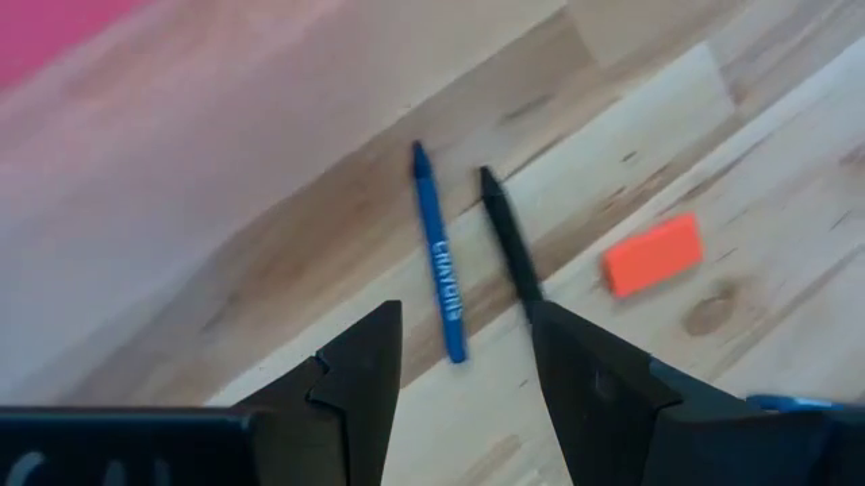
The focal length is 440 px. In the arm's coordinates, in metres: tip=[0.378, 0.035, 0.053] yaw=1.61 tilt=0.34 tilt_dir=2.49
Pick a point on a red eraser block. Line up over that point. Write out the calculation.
Red eraser block: at (662, 251)
Going straight down, the gripper lands at: (425, 280)
Error right in the picture ≈ 0.107 m
Error up in the picture ≈ 0.009 m
Picture right, in the arm's axes = (cos(yaw), sin(yaw)) = (cos(1.61), sin(1.61)) = (-0.039, 0.999)
Picture up, in the arm's axes = (-sin(yaw), cos(yaw)) = (-0.999, -0.039)
Move = error right × picture right + error up × picture up = 0.107 × (-0.039, 0.999) + 0.009 × (-0.999, -0.039) = (-0.013, 0.107) m
Goal = tip + move = (0.378, 0.035) + (-0.013, 0.107) = (0.365, 0.142) m
Distance to move = √((-0.013)² + 0.107²) = 0.108 m
Lined up before moving (within 0.02 m)? 0.108 ≥ 0.02, so no
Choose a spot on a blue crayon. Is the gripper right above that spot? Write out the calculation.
Blue crayon: at (425, 181)
Going straight down, the gripper lands at: (425, 280)
Error right in the picture ≈ 0.000 m
Error up in the picture ≈ 0.039 m
Picture right, in the arm's axes = (cos(yaw), sin(yaw)) = (cos(1.61), sin(1.61)) = (-0.039, 0.999)
Picture up, in the arm's axes = (-sin(yaw), cos(yaw)) = (-0.999, -0.039)
Move = error right × picture right + error up × picture up = 0.000 × (-0.039, 0.999) + 0.039 × (-0.999, -0.039) = (-0.039, -0.002) m
Goal = tip + move = (0.378, 0.035) + (-0.039, -0.002) = (0.339, 0.033) m
Distance to move = √((-0.039)² + (-0.002)²) = 0.039 m
Lined up (within 0.02 m)? 0.039 ≥ 0.02, so no
